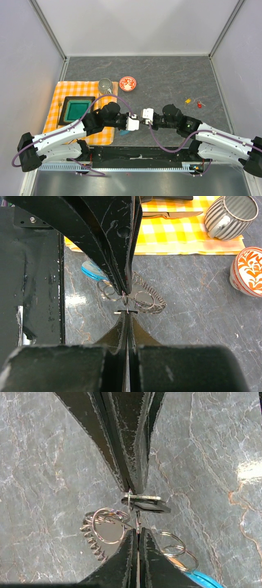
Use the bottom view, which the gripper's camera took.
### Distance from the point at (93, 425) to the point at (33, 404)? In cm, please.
32.9

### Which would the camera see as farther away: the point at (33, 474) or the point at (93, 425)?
point at (33, 474)

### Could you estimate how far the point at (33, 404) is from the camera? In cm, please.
39.2

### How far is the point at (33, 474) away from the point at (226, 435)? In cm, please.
25.0

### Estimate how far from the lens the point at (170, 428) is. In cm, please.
31.0

